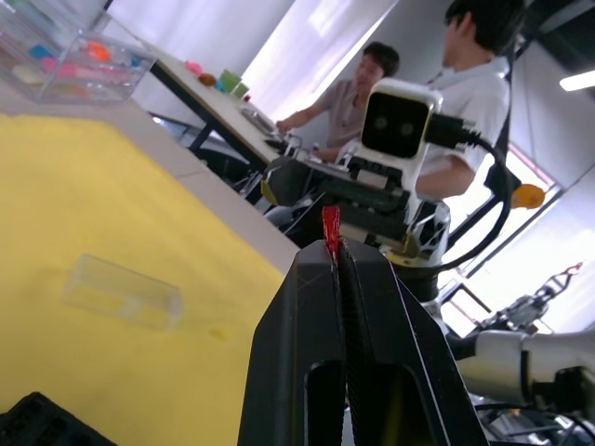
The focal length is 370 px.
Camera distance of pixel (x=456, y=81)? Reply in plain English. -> From the viewpoint of this photo, pixel (x=456, y=81) is 100.6 cm away.
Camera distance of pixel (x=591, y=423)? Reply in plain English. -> From the viewpoint of this photo, pixel (x=591, y=423) is 27.9 cm away.
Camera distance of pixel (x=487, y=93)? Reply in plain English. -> From the viewpoint of this photo, pixel (x=487, y=93) is 95.6 cm away.
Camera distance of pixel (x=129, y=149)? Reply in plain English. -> From the viewpoint of this photo, pixel (x=129, y=149) is 56.0 cm away.
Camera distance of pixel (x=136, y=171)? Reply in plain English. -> From the viewpoint of this photo, pixel (x=136, y=171) is 51.9 cm away.
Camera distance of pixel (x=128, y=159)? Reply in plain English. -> From the viewpoint of this photo, pixel (x=128, y=159) is 53.0 cm away.
